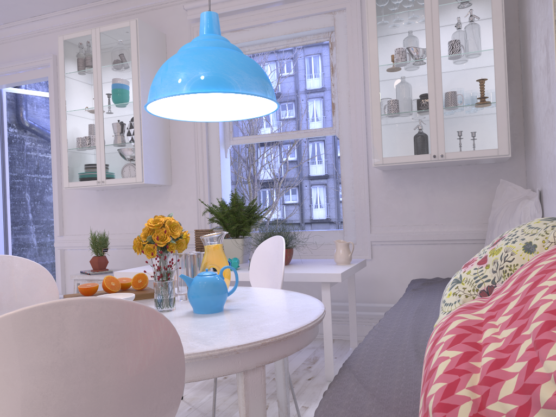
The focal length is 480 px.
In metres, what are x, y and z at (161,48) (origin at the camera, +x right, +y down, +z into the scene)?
(-0.99, -1.37, 4.11)

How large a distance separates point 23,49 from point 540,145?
183 inches

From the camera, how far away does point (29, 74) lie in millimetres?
4799

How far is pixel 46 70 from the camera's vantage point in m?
4.72

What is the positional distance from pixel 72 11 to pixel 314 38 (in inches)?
91.7

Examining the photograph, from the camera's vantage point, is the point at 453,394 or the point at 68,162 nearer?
the point at 453,394

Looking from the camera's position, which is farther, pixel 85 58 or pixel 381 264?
pixel 85 58

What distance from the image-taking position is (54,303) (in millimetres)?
722

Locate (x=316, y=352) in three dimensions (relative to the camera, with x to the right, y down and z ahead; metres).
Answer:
(0.26, 0.98, 3.28)

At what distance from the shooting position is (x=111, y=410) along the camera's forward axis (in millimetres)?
783

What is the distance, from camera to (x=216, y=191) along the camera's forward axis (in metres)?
4.05

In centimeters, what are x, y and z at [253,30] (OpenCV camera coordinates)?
(-20, -145, 392)

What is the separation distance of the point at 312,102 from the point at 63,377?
3.37 m

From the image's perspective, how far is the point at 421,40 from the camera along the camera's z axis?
9.98 ft

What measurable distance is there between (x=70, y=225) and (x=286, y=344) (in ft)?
12.4

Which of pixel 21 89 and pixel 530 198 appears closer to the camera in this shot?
pixel 530 198

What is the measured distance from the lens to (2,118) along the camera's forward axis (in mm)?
5200

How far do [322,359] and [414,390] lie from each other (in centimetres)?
193

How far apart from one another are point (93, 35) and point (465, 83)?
2922 mm

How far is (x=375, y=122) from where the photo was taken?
10.3 feet

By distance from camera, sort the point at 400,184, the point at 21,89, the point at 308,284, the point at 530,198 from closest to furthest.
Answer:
the point at 530,198 → the point at 400,184 → the point at 308,284 → the point at 21,89

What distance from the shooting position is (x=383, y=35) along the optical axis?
10.3ft

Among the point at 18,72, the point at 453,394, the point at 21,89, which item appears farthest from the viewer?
the point at 21,89
